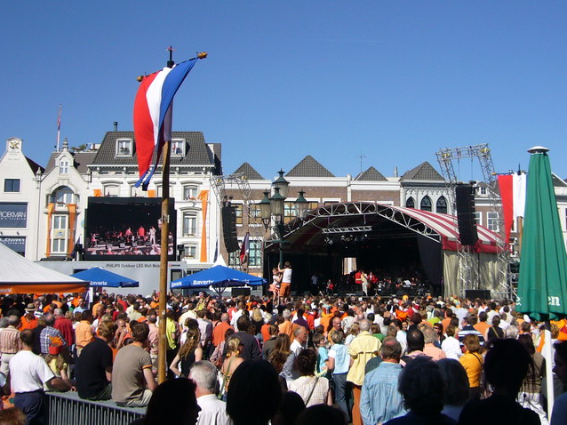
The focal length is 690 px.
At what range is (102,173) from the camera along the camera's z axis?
179 ft

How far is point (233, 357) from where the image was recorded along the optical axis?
770 cm

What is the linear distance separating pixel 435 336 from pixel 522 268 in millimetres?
3196

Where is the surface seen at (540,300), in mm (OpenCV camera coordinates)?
(2744, 936, 7125)

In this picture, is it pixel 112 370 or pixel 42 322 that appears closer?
pixel 112 370

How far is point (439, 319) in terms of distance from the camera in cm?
1426

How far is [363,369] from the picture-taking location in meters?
9.17

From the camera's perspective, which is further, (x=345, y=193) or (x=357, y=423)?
(x=345, y=193)

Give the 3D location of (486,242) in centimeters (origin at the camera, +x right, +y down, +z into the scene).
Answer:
(883, 130, 2922)

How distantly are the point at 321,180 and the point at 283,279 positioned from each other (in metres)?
30.2

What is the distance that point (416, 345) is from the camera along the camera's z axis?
7914 millimetres

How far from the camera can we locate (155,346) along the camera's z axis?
11224mm

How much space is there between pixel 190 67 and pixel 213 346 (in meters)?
6.21

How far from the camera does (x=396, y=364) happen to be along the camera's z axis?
6.25 meters

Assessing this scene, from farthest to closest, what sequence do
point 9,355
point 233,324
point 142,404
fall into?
point 233,324, point 9,355, point 142,404

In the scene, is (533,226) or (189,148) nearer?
(533,226)

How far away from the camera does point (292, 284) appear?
131ft

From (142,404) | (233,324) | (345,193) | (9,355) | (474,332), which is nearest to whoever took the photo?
(142,404)

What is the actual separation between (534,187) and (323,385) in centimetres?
309

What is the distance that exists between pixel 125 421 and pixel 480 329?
7822 millimetres

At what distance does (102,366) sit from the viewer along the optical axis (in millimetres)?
7303

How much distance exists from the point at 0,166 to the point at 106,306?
134 feet

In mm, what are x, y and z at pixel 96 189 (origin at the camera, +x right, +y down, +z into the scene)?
(-13909, -1702, 52769)
